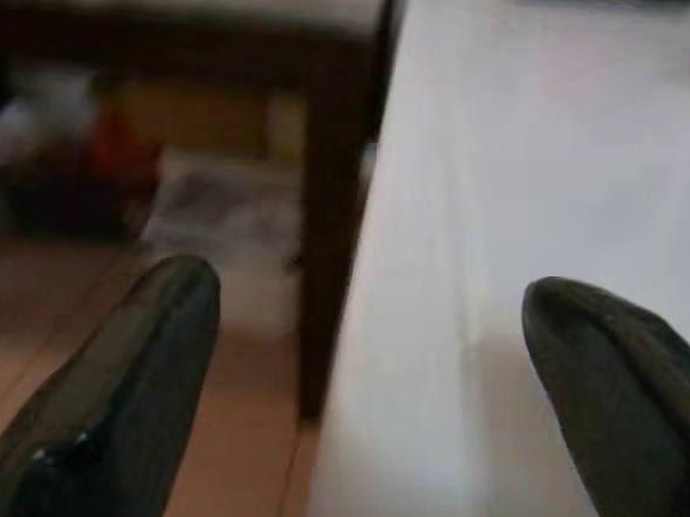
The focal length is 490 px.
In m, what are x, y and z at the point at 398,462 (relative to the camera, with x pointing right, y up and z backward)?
(0.010, -0.039, -0.092)

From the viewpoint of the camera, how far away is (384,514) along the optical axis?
0.09m

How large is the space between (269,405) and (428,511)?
0.88m

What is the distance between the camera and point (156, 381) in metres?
0.07

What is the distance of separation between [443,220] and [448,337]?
0.182ft

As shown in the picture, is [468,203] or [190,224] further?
[190,224]

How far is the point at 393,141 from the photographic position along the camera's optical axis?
209mm

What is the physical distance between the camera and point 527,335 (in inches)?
3.95

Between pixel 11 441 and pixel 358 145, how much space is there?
47.8 centimetres

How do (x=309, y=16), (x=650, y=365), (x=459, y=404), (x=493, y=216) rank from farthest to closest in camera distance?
(x=309, y=16)
(x=493, y=216)
(x=459, y=404)
(x=650, y=365)

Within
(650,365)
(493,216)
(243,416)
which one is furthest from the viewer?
(243,416)

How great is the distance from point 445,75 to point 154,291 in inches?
9.88

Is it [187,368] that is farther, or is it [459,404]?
[459,404]

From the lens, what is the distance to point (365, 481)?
90 millimetres

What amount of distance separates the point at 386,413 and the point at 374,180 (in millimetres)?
102

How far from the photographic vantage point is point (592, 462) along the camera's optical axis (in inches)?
2.98

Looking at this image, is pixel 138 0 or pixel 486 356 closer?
pixel 486 356

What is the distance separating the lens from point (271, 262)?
36.24 inches

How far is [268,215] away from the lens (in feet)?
3.07

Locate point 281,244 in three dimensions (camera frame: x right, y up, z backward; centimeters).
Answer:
(-11.8, 2.6, -89.1)

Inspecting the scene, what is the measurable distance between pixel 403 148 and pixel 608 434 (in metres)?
0.15

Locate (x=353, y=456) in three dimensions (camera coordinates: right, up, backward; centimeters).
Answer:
(0.2, -3.9, -9.4)

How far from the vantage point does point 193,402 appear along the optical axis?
0.09 meters
